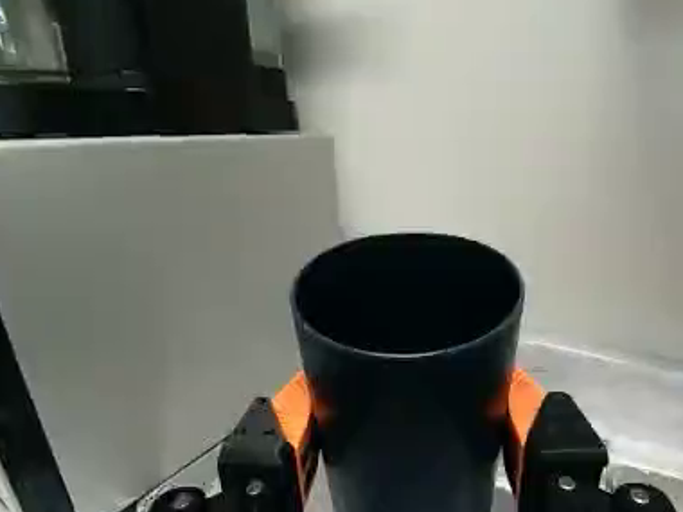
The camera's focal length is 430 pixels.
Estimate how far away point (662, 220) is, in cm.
42.5
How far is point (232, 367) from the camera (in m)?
0.436
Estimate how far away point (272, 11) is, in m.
0.473
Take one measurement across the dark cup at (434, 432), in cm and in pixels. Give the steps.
Actual size ≈ 5.8 cm
Edge pixels: (319, 432), (502, 432)
Size in pixels = 502 − 319 = 183 px
